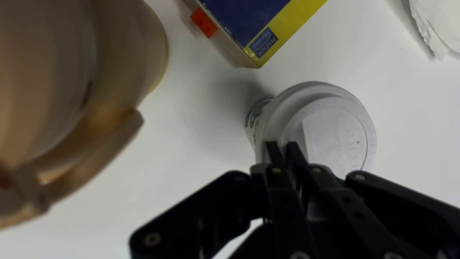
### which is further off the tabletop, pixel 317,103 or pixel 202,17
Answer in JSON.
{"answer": "pixel 317,103"}

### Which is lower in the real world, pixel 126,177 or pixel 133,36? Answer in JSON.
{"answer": "pixel 126,177"}

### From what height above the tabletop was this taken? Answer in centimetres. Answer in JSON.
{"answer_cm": 28.9}

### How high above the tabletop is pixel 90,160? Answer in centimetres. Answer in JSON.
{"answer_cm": 21.6}

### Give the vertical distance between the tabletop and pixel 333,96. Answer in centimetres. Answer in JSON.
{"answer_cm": 13.7}

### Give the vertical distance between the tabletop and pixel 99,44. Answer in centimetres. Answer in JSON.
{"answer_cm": 21.0}

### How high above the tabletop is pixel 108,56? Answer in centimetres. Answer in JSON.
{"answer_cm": 20.7}

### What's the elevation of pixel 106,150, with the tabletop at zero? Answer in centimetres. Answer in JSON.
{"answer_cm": 21.3}

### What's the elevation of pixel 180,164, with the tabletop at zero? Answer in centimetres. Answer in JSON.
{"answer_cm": 0.0}

